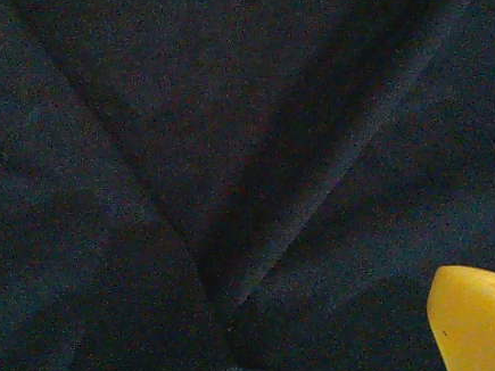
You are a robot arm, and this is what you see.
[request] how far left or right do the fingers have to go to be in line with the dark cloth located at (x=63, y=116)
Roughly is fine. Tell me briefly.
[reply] Roughly 5 cm to the left for the dark cloth located at (x=63, y=116).
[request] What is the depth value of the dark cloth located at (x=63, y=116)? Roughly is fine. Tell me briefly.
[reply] That's 17 cm.
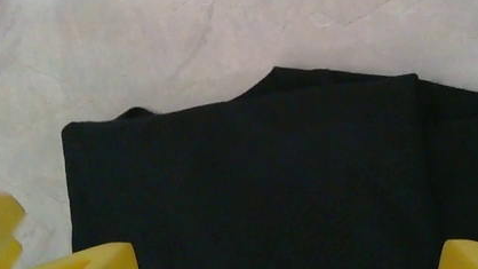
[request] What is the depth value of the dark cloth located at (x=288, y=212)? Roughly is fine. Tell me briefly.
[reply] That's 23 cm.
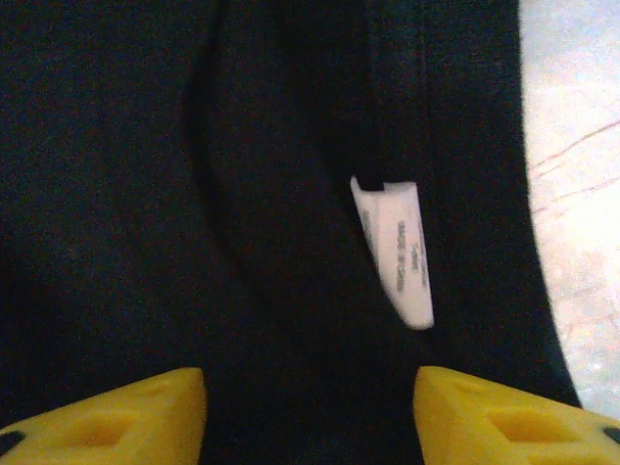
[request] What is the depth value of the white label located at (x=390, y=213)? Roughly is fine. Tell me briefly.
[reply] That's 9 cm.
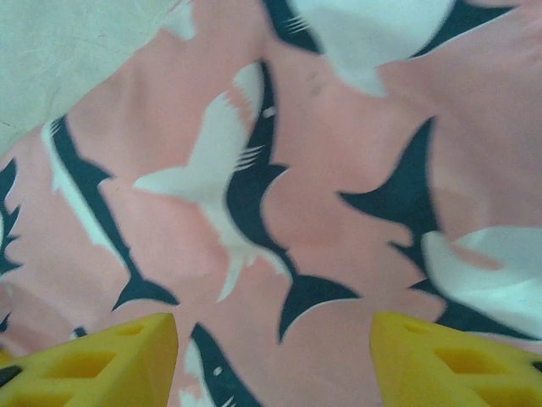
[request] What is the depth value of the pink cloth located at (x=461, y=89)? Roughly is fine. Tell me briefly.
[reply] That's 15 cm.
